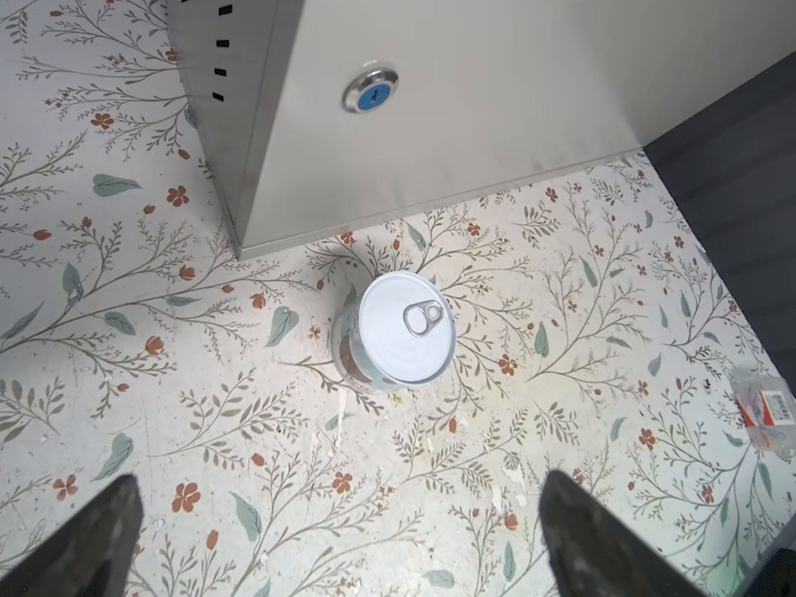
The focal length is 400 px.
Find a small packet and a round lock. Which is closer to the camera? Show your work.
Small packet: at (771, 410), depth: about 42.1 cm
Round lock: at (376, 84), depth: about 17.4 cm
Compare the depths: 17.4 < 42.1
Closer: round lock
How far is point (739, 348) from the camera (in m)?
0.477
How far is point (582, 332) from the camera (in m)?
0.408
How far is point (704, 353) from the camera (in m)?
0.455
